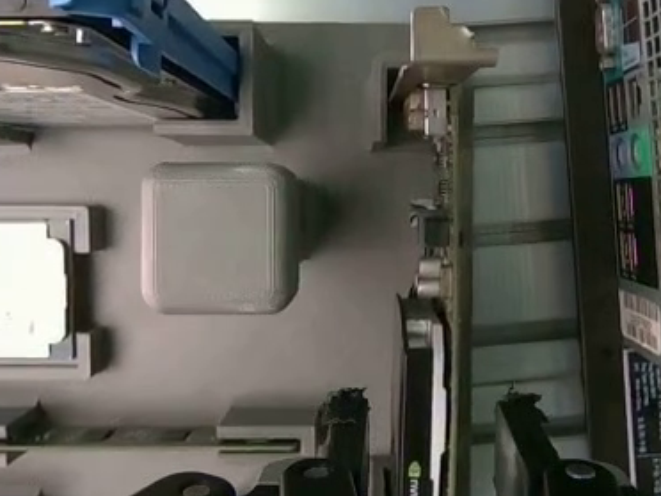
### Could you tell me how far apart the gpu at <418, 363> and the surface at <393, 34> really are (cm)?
I get 13.3cm.

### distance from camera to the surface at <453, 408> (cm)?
Estimated at 19.9cm.

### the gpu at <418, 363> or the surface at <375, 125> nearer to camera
The nearer one is the gpu at <418, 363>.

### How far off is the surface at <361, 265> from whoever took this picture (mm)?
About 274mm from the camera.

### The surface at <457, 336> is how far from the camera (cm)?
About 20.2cm.

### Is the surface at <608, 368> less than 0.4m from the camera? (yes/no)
Yes

